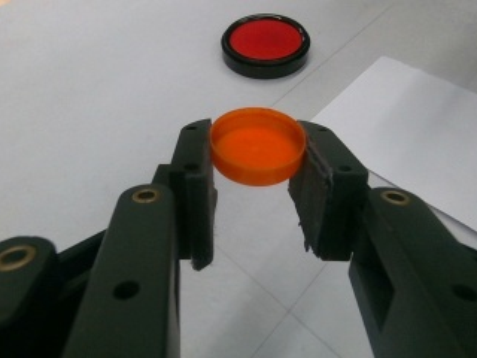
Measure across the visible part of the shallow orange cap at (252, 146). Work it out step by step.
Physical span ≈ 2.6 cm
Endpoints: (210, 146), (304, 146)
Span in the image = 304 - 210 = 94 px
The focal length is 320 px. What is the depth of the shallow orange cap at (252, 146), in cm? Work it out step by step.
Distance from the camera = focal length · physical span / span in the image = 320 · 2.6 / 94 = 8.9 cm
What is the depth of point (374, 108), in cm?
22.1
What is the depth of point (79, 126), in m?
0.223
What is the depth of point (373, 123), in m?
0.213
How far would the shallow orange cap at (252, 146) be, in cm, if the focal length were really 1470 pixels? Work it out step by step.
Distance from the camera = focal length · physical span / span in the image = 1470 · 2.6 / 94 = 40.7 cm
